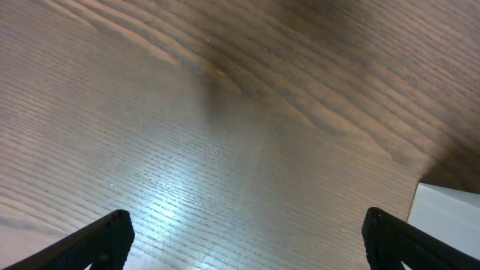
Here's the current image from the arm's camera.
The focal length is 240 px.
Is the fingertip distance to the container at (450, 217) shorter than 3.4 inches? Yes or no?
no
